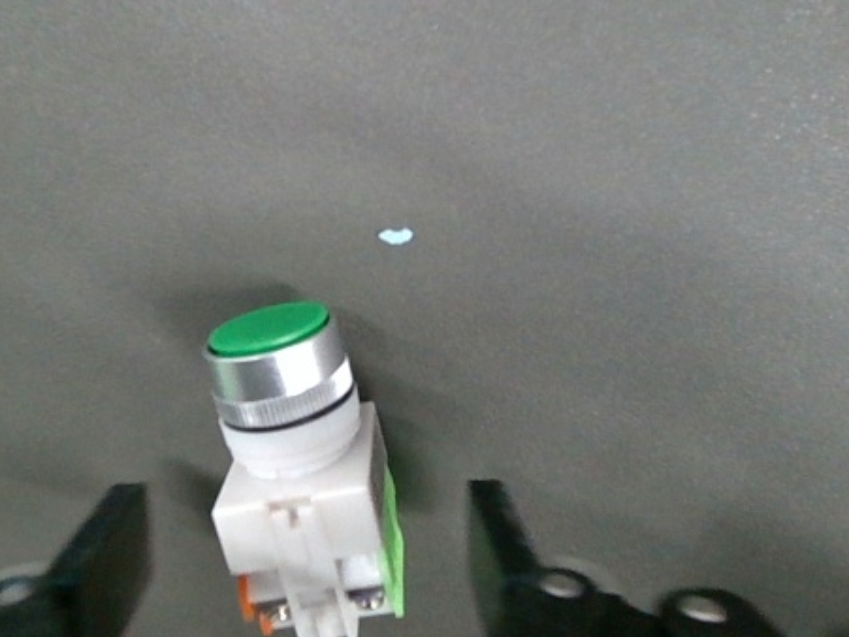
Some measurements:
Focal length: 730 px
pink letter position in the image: Not in this picture.
